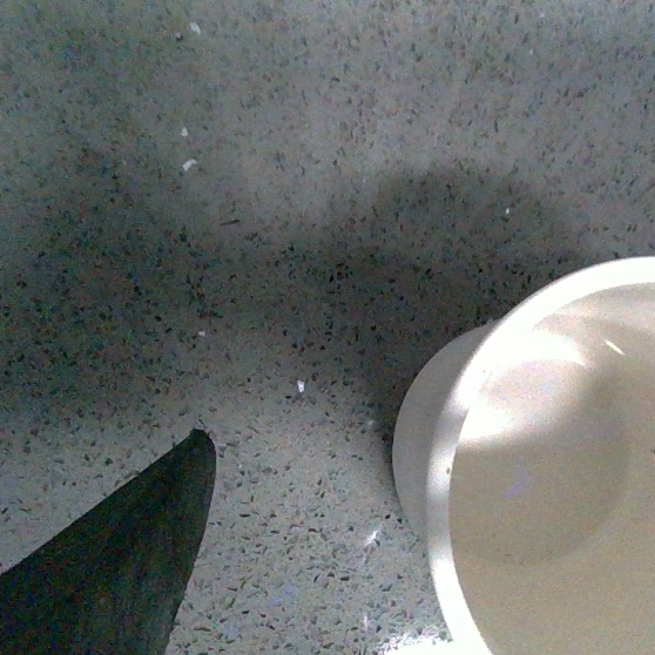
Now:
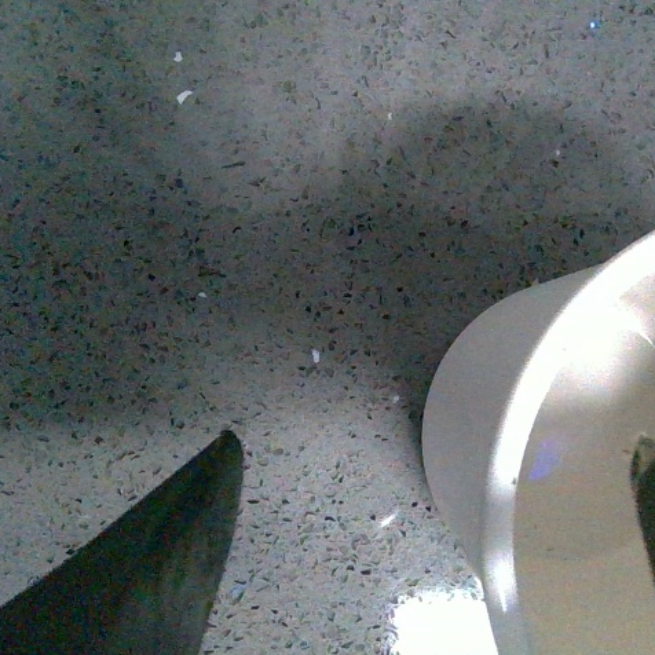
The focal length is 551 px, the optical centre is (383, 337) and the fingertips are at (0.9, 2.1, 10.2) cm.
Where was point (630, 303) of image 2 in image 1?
[570, 338]
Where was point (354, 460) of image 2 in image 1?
[334, 477]
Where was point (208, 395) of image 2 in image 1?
[206, 421]
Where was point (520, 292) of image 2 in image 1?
[476, 328]
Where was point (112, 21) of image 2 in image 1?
[129, 103]
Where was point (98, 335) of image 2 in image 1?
[110, 368]
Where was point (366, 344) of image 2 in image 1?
[344, 376]
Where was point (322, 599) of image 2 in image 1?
[306, 603]
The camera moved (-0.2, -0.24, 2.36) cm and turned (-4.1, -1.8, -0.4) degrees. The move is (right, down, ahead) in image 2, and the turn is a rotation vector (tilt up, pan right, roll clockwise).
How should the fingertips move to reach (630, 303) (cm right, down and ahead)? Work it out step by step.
Match in image 1: (570, 338)
Lens distortion: small
Corrected for the turn = (570, 338) rotated by (4.1, 1.8, 0.4) degrees = (590, 300)
Disparity in x = 590 − 630 = -40 px
Pixels from centre = 590 − 383 = 207 px
Depth = (focal length × move right − pixels from centre × move ahead) / disparity = (551 × (-0.2) − 207 × 2.36) / (-40) = (-110.2 − 488.52) / (-40) = -598.72 / (-40) = 15.0 cm
Right of the camera = (x − centre x) × depth / focal length = (630 − 383) × 15.0 / 551 = 6.7 cm
Down from the camera = (y − centre y) × depth / focal length = (303 − 337) × 15.0 / 551 = -0.9 cm
Offset = (right, down, depth) − fingertips = (6.7, -0.9, 15.0) − (0.9, 2.1, 10.2) = (5.8, -3.0, 4.8) cm
Between the fingers? no
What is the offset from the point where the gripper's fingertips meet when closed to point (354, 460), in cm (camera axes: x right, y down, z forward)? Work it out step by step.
Match in image 1: (334, 477)
Lens distortion: small
Corrected for the turn = (334, 477) rotated by (4.1, 1.8, 0.4) degrees = (351, 435)
Disparity in y = 435 − 460 = -25 px
Pixels from centre = 435 − 337 = 98 px
Depth = (focal length × move down − pixels from centre × move ahead) / disparity = (551 × (-0.24) − 98 × 2.36) / (-25) = (-132.24 − 231.28) / (-25) = -363.52 / (-25) = 14.5 cm
Right of the camera = (x − centre x) × depth / focal length = (354 − 383) × 14.5 / 551 = -0.8 cm
Down from the camera = (y − centre y) × depth / focal length = (460 − 337) × 14.5 / 551 = 3.2 cm
Offset = (right, down, depth) − fingertips = (-0.8, 3.2, 14.5) − (0.9, 2.1, 10.2) = (-1.7, 1.1, 4.3) cm
Between the fingers? no
